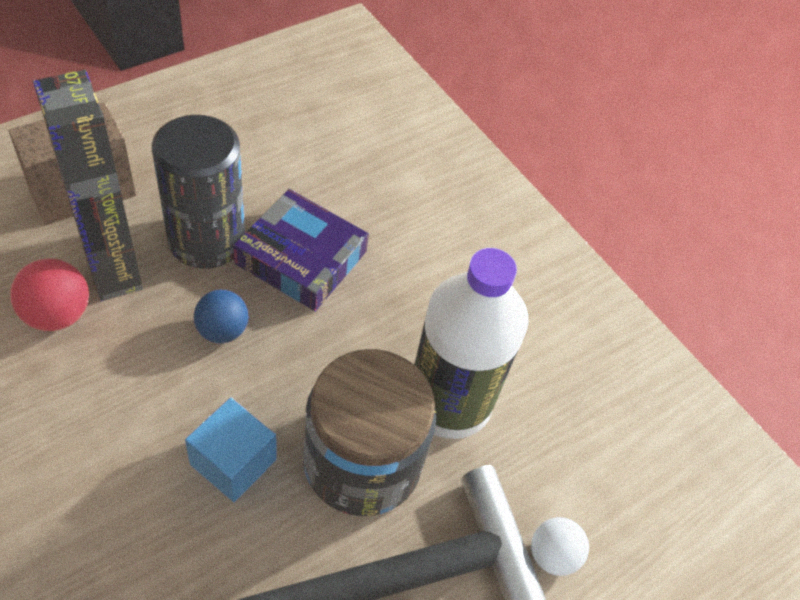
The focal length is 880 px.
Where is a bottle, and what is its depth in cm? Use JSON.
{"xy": [471, 342], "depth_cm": 58.3}
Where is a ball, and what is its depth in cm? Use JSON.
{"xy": [220, 316], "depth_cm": 68.3}
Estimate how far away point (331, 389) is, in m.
0.59
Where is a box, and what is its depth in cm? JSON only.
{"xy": [90, 180], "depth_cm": 61.3}
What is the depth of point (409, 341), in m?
0.73
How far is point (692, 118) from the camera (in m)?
1.98
